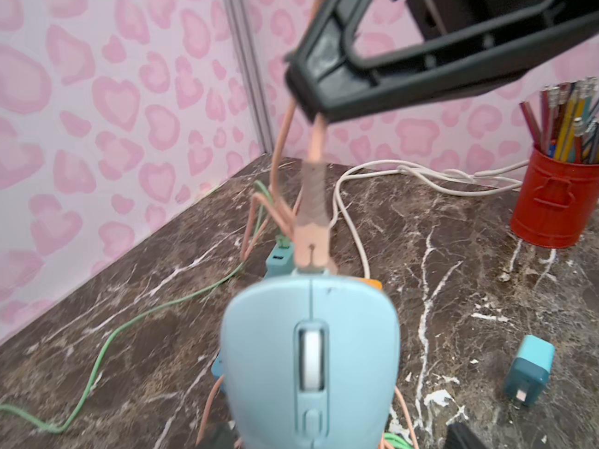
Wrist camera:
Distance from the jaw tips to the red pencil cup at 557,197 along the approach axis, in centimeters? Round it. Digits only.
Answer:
32
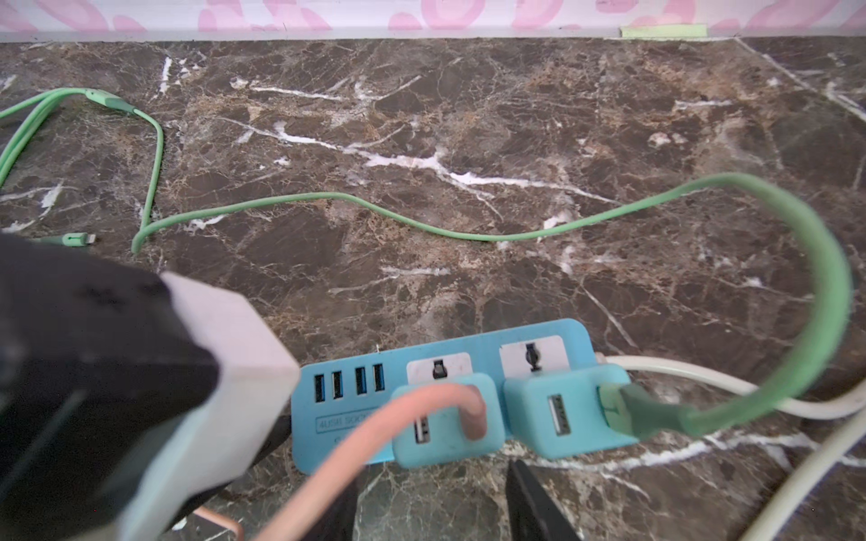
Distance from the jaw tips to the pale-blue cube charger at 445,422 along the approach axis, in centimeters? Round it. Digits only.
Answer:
1
